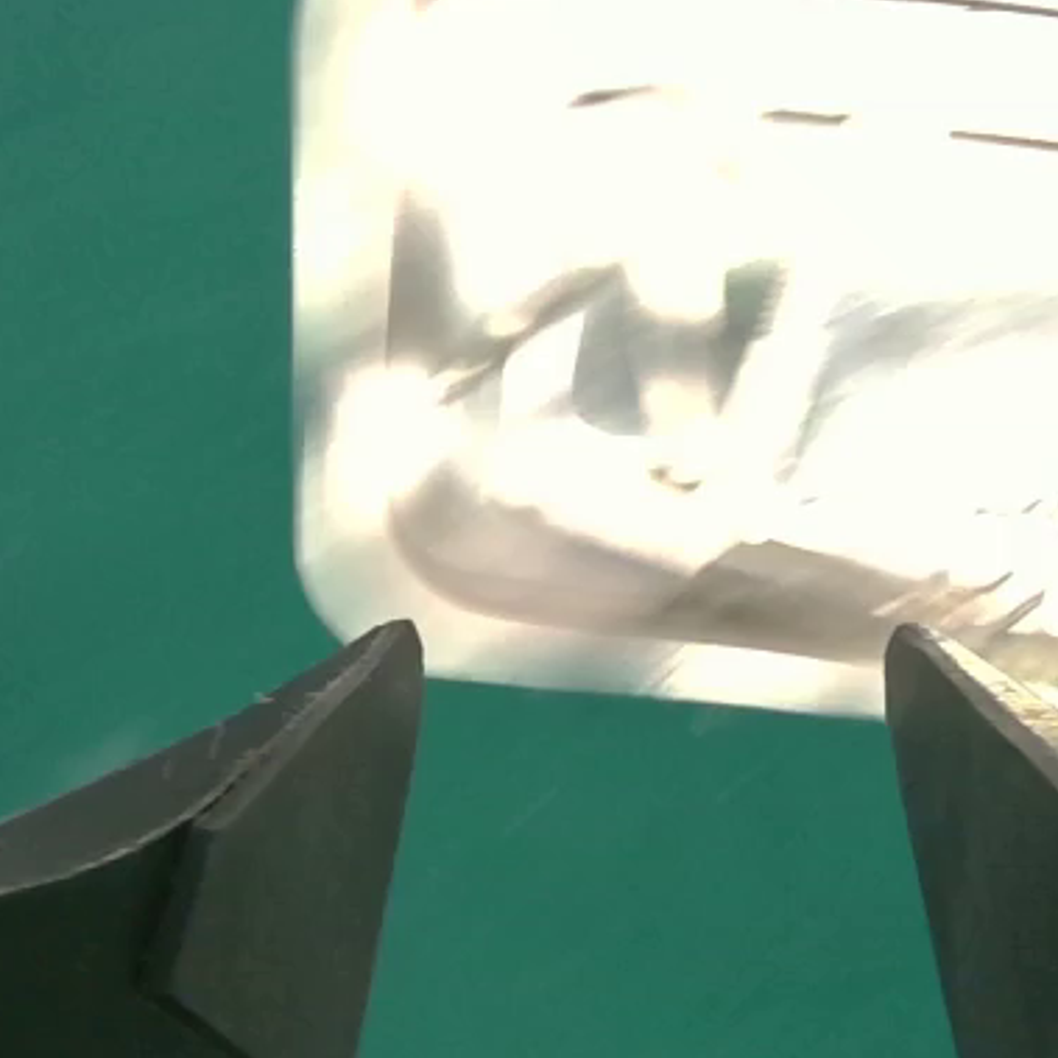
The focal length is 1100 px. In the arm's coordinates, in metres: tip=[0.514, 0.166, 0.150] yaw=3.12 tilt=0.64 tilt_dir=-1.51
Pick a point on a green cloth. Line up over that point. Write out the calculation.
Green cloth: at (654, 961)
Spot straight below the gripper: (692, 466)
Offset right in the picture ~ -0.011 m
Offset up in the picture ~ -0.150 m
Picture right, in the arm's axes = (cos(yaw), sin(yaw)) = (cos(3.12), sin(3.12)) = (-1.000, 0.022)
Picture up, in the arm's axes = (-sin(yaw), cos(yaw)) = (-0.022, -1.000)
Move = offset right * picture right + offset up * picture up = -0.011 * (-1.000, 0.022) + (-0.150) * (-0.022, -1.000) = (0.014, 0.150) m
Goal = tip + move = (0.514, 0.166) + (0.014, 0.150) = (0.528, 0.316) m
Distance to move = sqrt(0.014**2 + 0.150**2) = 0.151 m
Lined up before the move (within 0.02 m)? 0.151 >= 0.02, so no
